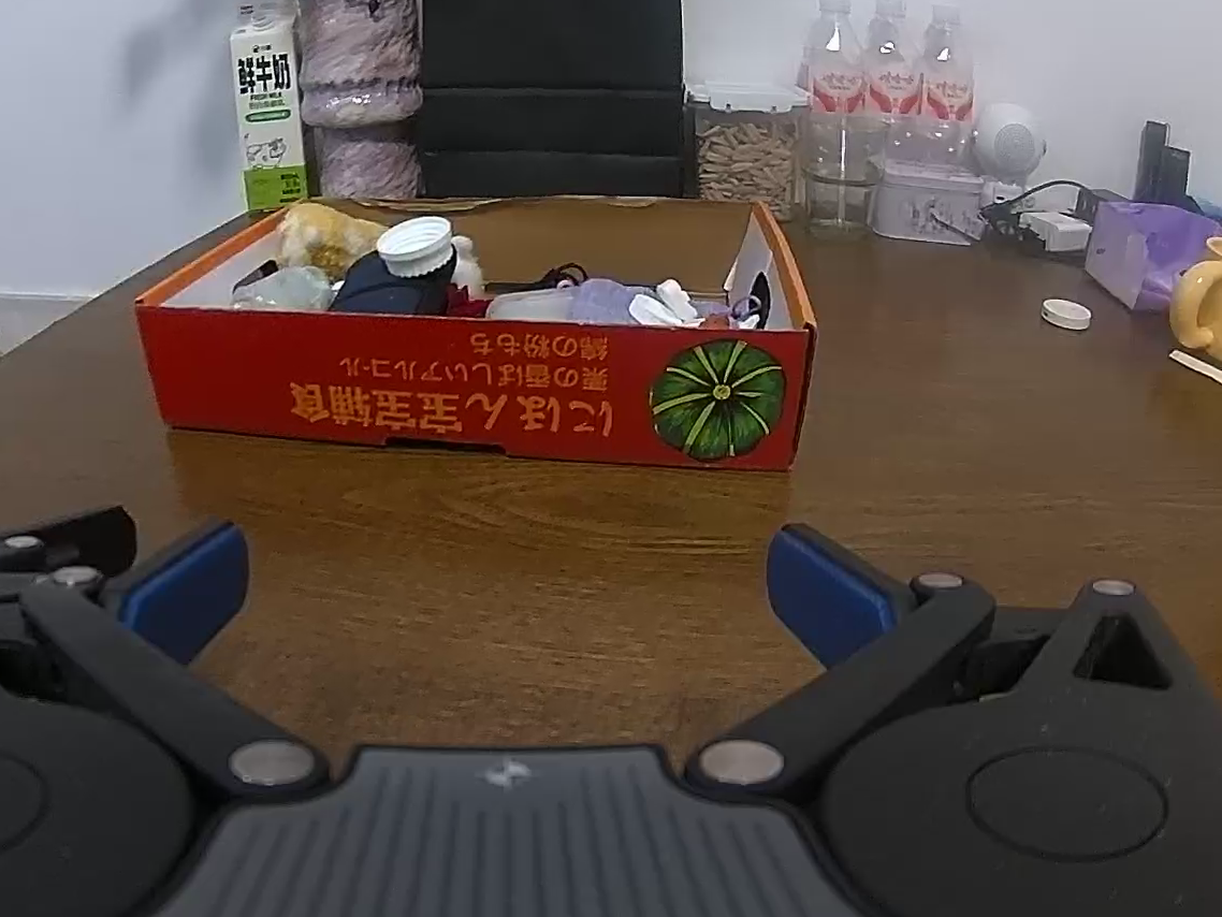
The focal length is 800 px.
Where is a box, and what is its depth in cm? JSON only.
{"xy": [630, 395], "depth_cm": 34.5}
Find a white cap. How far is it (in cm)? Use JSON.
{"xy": [416, 245], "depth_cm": 42.3}
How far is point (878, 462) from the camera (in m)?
0.35
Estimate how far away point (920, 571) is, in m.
0.28
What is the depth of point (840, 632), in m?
0.10
